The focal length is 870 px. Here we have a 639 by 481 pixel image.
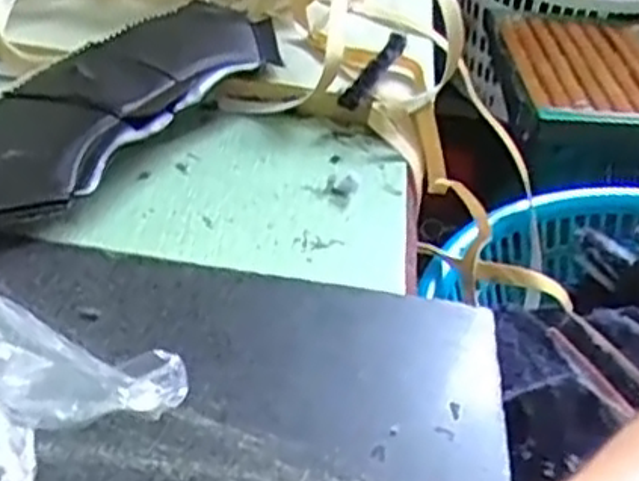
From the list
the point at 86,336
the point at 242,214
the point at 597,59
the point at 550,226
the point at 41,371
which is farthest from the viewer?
the point at 597,59

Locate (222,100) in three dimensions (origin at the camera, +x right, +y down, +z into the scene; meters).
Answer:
(-0.067, -0.097, 0.601)

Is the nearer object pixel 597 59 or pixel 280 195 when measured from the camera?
pixel 280 195

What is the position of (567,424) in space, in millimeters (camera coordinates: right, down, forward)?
(142, 105, 497)

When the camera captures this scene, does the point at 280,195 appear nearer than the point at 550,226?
Yes

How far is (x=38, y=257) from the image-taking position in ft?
1.416

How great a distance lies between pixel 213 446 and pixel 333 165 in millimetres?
251

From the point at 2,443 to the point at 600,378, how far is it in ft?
1.307

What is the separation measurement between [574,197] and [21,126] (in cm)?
49.0

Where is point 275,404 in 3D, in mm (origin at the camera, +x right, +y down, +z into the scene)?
(-19, 71, 373)

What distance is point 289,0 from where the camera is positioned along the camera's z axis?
25.89 inches

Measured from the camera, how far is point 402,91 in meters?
0.601

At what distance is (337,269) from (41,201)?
16.4 centimetres

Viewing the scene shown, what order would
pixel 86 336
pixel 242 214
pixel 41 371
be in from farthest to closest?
pixel 242 214 > pixel 86 336 > pixel 41 371

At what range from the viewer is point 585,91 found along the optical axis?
1.154m

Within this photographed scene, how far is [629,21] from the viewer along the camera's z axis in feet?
4.342

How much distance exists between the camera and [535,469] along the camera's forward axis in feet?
1.552

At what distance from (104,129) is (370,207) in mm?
165

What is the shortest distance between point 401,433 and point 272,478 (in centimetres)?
6.0

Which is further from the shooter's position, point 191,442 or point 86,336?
point 86,336

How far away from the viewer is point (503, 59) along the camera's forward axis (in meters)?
1.214

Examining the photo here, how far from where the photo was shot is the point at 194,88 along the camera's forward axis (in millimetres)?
531

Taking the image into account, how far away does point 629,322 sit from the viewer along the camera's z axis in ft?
2.033
